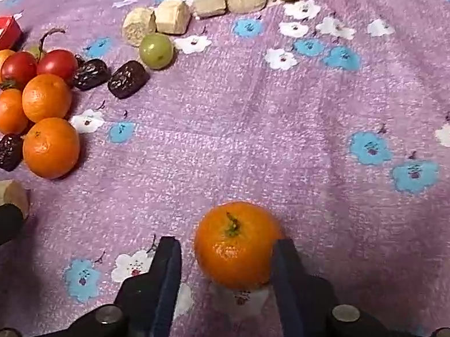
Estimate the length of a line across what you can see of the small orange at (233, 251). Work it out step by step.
True size ≈ 3.5 cm
Endpoints: (223, 287), (249, 202)
Size in pixels = sqrt((249 - 223)^2 + (287 - 202)^2) = 89 px
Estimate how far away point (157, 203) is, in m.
0.177
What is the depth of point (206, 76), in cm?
22.3
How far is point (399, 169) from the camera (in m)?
0.158
